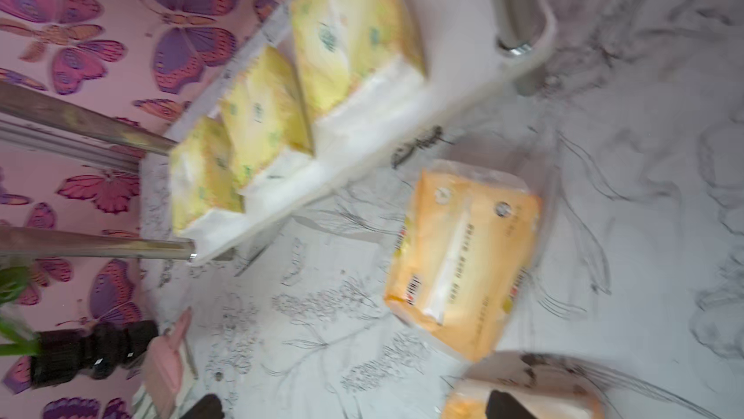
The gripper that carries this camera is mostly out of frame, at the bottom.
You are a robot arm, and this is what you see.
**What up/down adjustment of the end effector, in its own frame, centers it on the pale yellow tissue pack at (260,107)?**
6.7 centimetres up

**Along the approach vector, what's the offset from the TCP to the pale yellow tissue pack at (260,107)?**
About 28.2 centimetres

